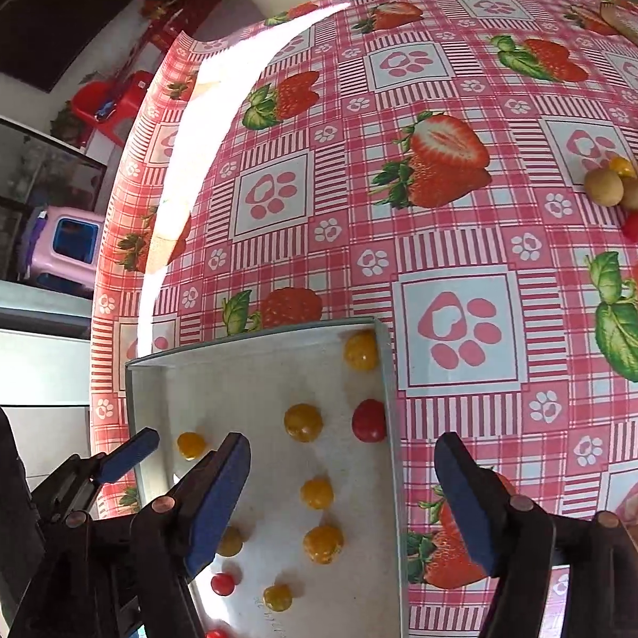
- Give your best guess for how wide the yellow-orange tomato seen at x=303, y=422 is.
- About 2.2 centimetres across.
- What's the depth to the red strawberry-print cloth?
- Roughly 17.3 centimetres.
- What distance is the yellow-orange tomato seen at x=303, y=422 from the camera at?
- I'd estimate 18.5 centimetres.
